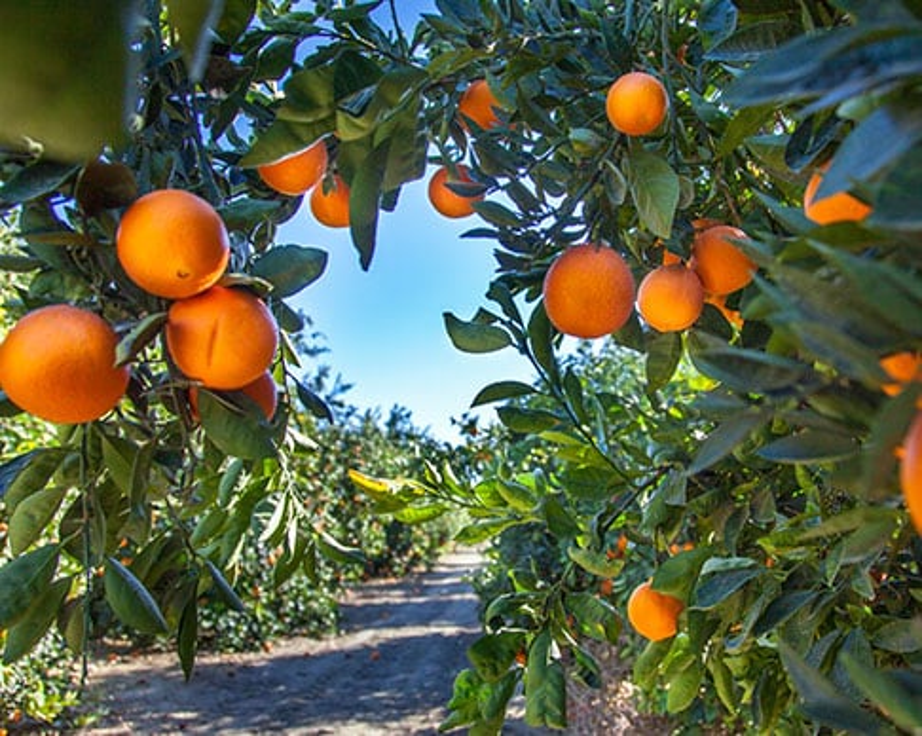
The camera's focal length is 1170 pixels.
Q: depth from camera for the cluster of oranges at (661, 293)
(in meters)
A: about 1.096 m
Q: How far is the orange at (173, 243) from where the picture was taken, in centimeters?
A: about 83.0 cm
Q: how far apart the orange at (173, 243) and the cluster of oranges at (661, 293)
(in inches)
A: about 18.7 in
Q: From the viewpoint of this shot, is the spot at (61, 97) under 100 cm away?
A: yes
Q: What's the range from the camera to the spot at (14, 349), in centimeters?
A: about 86.9 cm
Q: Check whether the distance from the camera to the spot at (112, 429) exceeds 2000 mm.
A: no
